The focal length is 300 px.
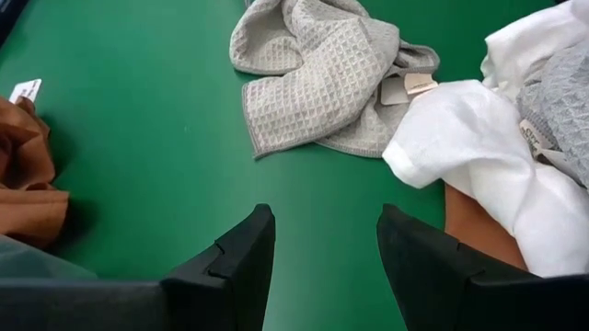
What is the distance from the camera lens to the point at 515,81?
9.07 inches

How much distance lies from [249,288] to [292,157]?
0.21 metres

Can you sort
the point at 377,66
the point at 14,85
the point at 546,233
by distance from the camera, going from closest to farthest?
the point at 546,233, the point at 377,66, the point at 14,85

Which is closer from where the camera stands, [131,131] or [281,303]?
[281,303]

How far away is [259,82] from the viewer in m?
0.30

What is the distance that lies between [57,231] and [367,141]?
0.28m

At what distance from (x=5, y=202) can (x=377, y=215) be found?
295 millimetres

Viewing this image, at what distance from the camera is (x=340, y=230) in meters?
0.24

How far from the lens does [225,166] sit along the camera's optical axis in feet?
0.93

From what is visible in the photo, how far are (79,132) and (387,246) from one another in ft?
1.22

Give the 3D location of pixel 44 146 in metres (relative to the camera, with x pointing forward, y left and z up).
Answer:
(0.289, 0.248, 0.022)

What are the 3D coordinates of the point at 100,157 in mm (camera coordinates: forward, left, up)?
(310, 206, 12)

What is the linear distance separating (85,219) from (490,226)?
1.110 feet

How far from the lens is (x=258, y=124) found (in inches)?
11.36

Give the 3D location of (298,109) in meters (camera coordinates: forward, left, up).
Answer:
(0.268, -0.001, 0.053)

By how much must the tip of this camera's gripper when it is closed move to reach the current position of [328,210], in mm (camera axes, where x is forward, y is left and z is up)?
(137, -15, -15)

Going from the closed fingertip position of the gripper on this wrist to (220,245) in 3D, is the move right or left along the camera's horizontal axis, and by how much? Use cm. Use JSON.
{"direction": "left", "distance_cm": 2.9}

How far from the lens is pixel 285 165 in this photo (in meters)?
0.28

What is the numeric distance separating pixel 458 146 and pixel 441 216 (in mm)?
66

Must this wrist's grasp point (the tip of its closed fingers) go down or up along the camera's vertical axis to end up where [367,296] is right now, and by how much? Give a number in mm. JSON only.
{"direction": "down", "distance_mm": 71}

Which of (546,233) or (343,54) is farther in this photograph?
(343,54)

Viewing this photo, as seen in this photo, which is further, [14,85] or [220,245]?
[14,85]

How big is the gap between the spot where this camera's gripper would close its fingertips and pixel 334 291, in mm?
127

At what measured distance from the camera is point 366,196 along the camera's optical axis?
0.815ft

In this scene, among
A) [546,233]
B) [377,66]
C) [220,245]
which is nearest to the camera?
[220,245]

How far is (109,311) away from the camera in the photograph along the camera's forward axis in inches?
1.42

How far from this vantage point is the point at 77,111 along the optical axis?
1.161 feet
